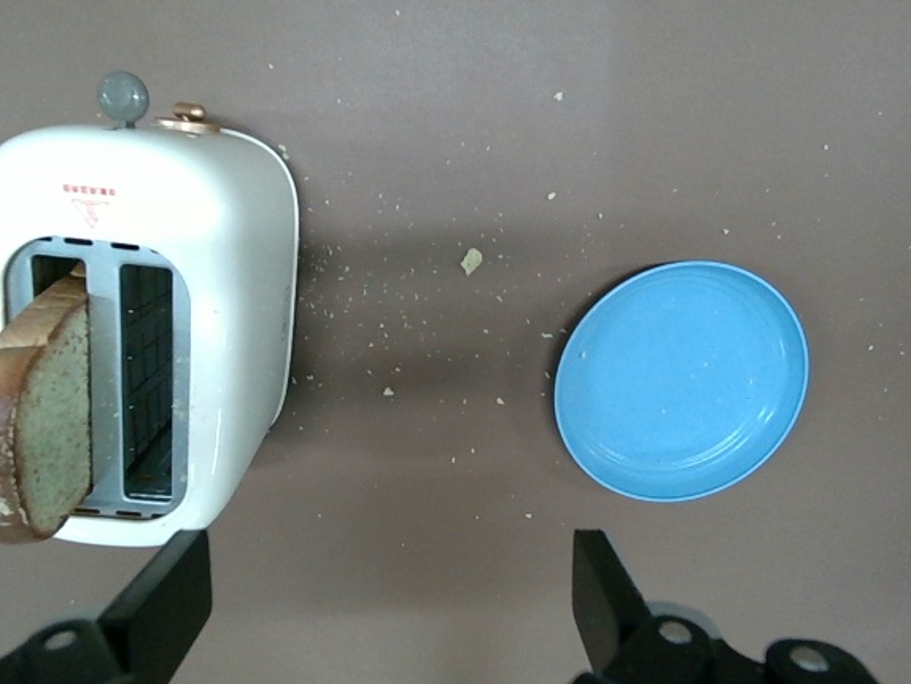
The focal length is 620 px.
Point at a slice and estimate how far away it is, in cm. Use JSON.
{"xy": [26, 430], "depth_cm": 25.4}
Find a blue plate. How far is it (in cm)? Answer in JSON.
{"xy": [684, 377], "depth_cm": 48.9}
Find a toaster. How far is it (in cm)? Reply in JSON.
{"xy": [175, 210], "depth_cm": 28.6}
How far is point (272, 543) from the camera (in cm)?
52.0
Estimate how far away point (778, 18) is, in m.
0.426
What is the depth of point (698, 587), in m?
0.551
